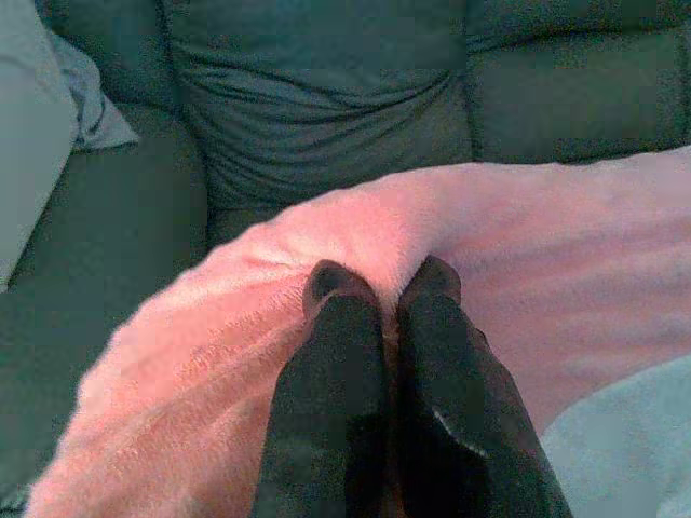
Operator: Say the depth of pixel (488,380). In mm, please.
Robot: approx. 61 millimeters
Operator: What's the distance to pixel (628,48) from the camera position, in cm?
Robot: approx. 88.8 centimeters
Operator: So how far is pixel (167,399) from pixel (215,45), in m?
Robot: approx. 0.665 meters
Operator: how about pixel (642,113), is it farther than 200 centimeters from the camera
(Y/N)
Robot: N
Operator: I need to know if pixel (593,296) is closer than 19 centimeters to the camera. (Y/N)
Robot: Y
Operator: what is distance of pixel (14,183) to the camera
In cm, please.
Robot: approx. 37.2 centimeters
